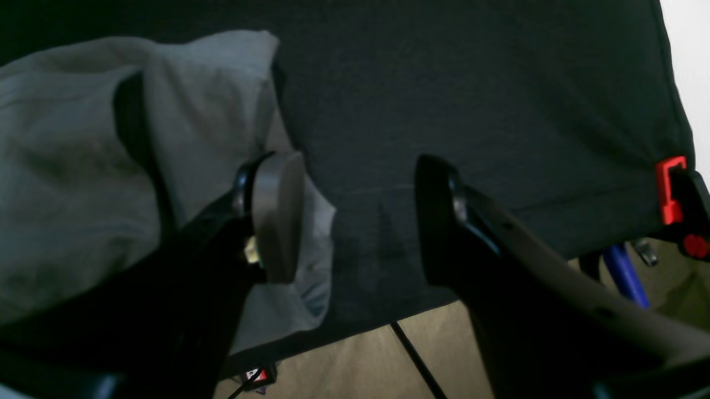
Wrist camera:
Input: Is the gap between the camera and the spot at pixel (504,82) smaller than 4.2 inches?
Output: No.
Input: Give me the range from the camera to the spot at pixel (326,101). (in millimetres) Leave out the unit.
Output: 196
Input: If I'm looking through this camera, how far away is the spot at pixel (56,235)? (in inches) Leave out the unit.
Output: 6.1
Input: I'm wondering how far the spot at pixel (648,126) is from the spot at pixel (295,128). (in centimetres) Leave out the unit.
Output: 28.5
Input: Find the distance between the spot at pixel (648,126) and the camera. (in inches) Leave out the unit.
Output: 9.8
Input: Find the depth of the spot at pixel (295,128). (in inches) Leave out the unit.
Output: 7.6
